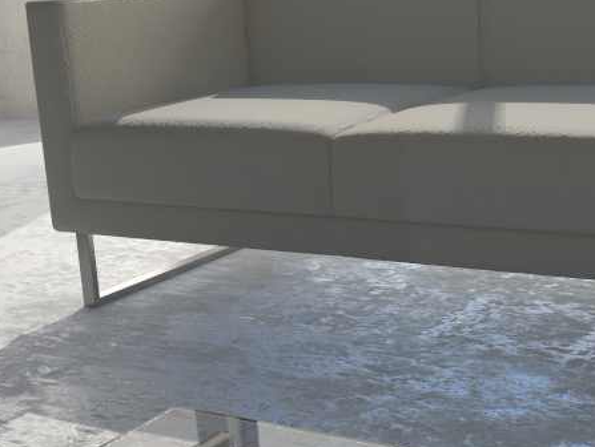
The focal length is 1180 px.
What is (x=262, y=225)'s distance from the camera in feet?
6.78

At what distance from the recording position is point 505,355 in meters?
1.91

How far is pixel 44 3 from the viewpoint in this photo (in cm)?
223

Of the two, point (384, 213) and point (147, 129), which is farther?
point (147, 129)

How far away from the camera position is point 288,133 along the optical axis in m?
1.99

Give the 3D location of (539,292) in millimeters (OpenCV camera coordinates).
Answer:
(465, 132, 2265)

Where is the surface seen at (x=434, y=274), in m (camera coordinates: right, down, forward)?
(0.28, 0.11, 2.44)

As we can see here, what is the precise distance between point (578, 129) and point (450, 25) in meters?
0.74

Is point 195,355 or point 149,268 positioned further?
point 149,268

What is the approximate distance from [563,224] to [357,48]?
3.05ft

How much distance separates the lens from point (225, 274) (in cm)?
254

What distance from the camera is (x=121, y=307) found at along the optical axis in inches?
91.7

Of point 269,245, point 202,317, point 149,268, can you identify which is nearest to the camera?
point 269,245

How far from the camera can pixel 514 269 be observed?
1829 mm

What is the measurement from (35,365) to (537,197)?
0.89 metres

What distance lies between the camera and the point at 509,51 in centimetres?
239

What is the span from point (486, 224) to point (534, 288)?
1.70 ft

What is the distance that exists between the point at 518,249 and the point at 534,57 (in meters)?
0.67

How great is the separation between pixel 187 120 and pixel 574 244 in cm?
74

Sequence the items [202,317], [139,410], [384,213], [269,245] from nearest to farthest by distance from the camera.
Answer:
[139,410], [384,213], [269,245], [202,317]

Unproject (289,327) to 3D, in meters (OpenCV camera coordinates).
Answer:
(-0.01, 0.19, 2.13)

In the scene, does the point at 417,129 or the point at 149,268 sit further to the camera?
the point at 149,268

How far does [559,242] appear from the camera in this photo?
1.78 meters
